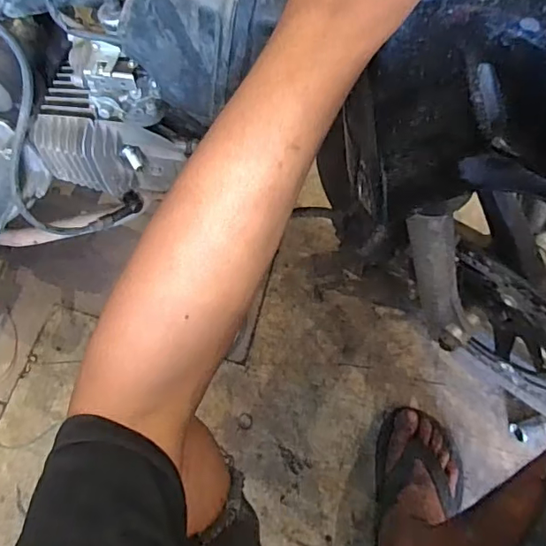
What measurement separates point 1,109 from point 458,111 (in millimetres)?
416

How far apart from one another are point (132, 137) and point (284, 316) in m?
0.428

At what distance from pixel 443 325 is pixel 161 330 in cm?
41.0

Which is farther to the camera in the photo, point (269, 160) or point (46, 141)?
point (46, 141)

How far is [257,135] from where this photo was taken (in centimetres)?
22.5

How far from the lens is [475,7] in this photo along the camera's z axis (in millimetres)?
235

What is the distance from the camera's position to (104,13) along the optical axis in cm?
35.4

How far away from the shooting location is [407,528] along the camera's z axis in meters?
0.678

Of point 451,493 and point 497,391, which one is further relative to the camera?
point 497,391

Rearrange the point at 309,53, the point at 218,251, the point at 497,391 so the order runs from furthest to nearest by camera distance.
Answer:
1. the point at 497,391
2. the point at 218,251
3. the point at 309,53

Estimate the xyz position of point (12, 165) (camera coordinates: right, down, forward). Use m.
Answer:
(-0.268, -0.111, 0.486)

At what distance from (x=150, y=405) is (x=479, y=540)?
17.05 inches

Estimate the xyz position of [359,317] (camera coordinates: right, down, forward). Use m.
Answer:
(0.130, 0.065, 0.858)

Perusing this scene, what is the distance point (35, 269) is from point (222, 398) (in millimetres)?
374

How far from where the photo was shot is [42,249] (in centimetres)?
82.5

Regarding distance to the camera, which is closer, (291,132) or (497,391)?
(291,132)

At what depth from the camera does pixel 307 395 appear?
80.9 centimetres

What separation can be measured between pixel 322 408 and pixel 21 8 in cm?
65.5

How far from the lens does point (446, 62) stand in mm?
258

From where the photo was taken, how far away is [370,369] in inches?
32.87

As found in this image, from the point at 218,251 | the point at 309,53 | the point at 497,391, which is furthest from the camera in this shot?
the point at 497,391

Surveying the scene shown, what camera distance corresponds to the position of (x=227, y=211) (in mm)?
236

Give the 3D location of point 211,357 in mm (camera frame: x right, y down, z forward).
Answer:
(-34, 43, 273)
